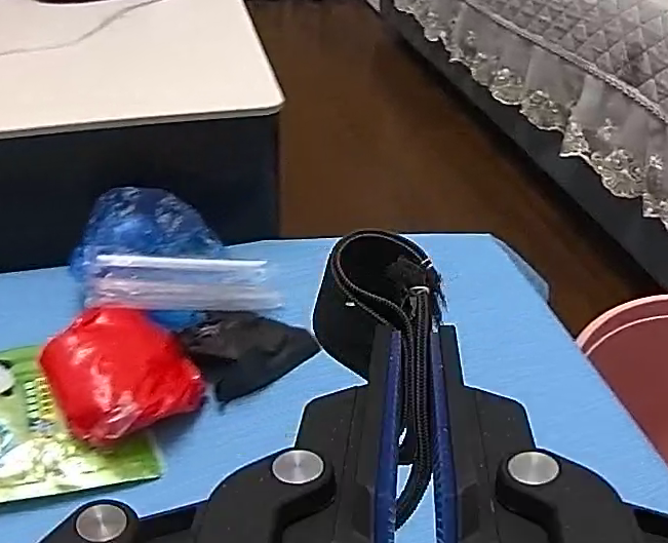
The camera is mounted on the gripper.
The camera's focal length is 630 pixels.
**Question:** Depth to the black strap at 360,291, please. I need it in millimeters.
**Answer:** approx. 133 millimeters

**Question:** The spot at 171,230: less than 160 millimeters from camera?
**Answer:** no

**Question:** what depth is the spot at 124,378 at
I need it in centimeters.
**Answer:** approx. 27.4 centimeters

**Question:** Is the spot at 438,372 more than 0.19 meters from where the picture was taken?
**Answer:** no

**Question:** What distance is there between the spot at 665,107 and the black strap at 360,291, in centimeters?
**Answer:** approx. 71.5 centimeters

